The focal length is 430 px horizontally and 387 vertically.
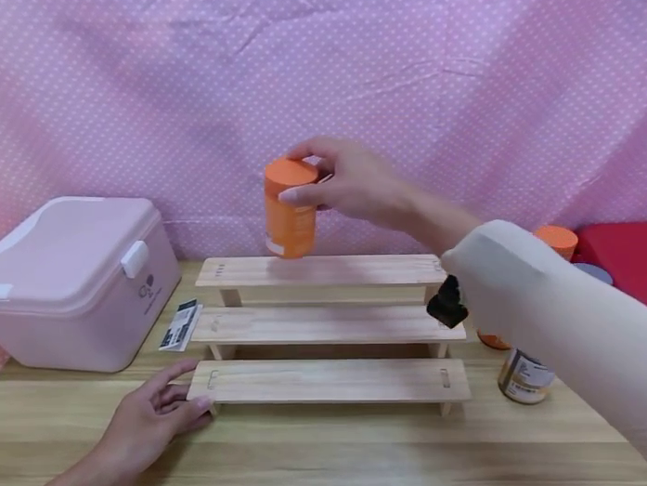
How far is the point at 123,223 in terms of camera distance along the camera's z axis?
54.4cm

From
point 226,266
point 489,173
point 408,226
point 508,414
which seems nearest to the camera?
point 408,226

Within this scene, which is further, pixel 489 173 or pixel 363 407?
pixel 489 173

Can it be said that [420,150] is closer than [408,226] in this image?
No

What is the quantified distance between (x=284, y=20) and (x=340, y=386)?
1.529 ft

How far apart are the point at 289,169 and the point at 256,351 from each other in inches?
11.27

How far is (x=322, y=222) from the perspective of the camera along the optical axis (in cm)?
63.6

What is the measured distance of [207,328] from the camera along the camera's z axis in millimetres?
479

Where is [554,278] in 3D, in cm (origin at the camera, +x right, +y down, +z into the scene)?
(14.4, 2.4, 26.2)

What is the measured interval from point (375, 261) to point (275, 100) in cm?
26.3

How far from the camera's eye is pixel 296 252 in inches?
17.82

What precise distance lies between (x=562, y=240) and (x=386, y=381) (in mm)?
293

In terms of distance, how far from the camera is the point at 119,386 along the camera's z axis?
51.8 cm

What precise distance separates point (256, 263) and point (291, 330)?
9.9 centimetres

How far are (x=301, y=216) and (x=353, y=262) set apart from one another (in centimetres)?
10.4

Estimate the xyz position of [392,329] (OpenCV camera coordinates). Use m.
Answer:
(0.077, 0.107, 0.471)

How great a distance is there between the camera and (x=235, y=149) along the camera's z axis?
590mm

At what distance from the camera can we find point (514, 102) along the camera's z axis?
528 mm

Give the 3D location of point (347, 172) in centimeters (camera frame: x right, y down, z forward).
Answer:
(2.0, -6.5, 35.9)

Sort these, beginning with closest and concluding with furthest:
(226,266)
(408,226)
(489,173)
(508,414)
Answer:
(408,226) → (508,414) → (226,266) → (489,173)

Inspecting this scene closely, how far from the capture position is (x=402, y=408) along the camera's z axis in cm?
45.9

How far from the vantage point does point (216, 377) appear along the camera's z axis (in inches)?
18.64
